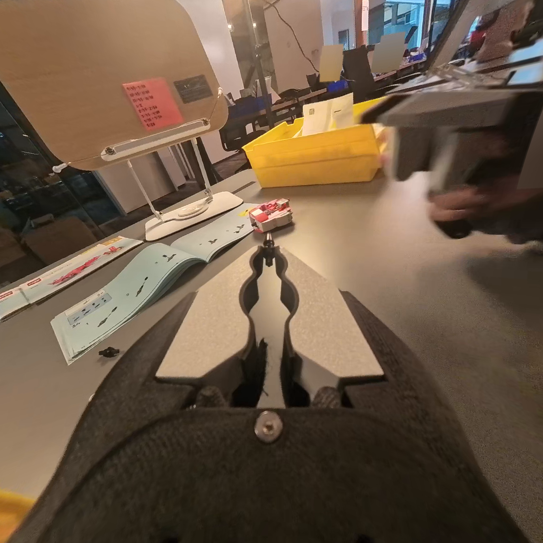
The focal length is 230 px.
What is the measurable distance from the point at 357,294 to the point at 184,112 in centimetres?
49.8

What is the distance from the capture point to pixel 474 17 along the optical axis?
80.2 centimetres

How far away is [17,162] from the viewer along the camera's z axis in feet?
10.092

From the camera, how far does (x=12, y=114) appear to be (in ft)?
9.298

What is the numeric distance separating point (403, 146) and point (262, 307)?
0.185 meters

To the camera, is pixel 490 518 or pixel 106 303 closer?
pixel 490 518

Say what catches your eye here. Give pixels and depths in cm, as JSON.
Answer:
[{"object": "red-and-white brick model", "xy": [271, 215], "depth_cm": 36.6}]

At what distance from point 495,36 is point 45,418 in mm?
2405

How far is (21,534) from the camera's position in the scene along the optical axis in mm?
40

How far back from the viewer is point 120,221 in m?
3.348

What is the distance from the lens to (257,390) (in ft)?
0.560

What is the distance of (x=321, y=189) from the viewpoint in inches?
18.74

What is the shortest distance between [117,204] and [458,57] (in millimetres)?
5021

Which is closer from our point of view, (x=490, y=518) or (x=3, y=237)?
(x=490, y=518)

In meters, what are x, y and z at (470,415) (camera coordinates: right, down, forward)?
(0.113, 0.082, 0.130)

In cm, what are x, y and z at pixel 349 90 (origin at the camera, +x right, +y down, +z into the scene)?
(62.9, -145.5, 183.2)

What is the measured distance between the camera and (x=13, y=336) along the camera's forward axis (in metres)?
0.309

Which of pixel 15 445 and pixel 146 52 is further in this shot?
pixel 146 52
